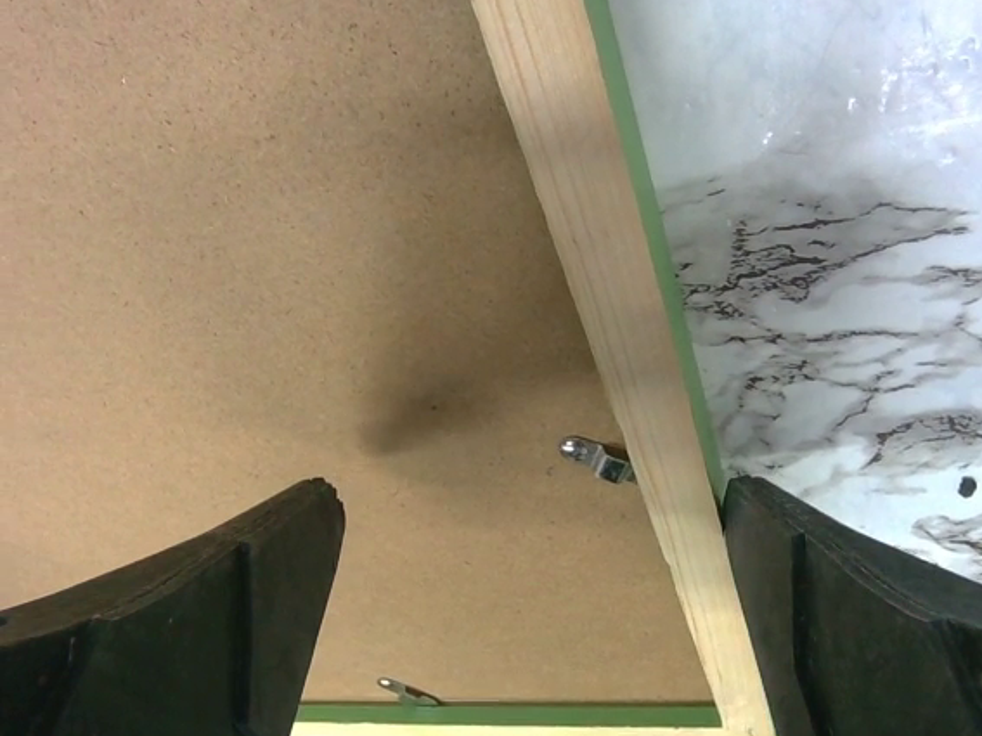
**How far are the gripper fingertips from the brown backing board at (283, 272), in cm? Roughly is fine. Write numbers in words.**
Seven centimetres.

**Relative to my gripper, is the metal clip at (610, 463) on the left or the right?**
Right.

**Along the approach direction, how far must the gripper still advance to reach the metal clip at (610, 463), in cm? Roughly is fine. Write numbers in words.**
One centimetre.

